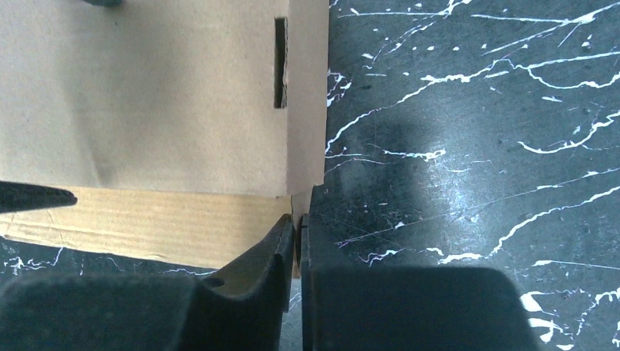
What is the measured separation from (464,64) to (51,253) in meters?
0.263

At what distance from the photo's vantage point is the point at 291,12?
0.360ft

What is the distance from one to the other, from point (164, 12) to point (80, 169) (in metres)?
0.071

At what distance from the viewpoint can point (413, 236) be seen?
0.156 m

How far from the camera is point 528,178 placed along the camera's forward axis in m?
0.142

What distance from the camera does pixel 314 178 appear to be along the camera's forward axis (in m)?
0.145

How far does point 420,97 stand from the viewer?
0.491ft

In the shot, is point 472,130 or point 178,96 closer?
point 178,96

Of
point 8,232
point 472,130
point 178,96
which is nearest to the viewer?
point 178,96

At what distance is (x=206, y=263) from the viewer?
0.162 m

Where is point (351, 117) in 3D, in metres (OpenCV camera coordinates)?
(0.020, -0.027, 0.158)

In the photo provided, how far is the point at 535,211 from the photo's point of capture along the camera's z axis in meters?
0.142

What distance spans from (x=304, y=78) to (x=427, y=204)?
8.1cm

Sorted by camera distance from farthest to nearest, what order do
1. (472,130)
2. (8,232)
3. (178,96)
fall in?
(8,232), (472,130), (178,96)

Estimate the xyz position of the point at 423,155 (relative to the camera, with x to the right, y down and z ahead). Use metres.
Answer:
(0.052, -0.009, 0.152)

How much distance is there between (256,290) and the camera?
6.8cm

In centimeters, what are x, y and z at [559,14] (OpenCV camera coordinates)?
(10.2, -6.6, 13.4)

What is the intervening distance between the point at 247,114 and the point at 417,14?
9.1cm

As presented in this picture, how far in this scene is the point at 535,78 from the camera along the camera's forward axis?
0.138 metres

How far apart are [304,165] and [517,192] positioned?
95 mm

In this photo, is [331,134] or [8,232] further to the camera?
[8,232]

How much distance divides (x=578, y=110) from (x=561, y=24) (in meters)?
0.036
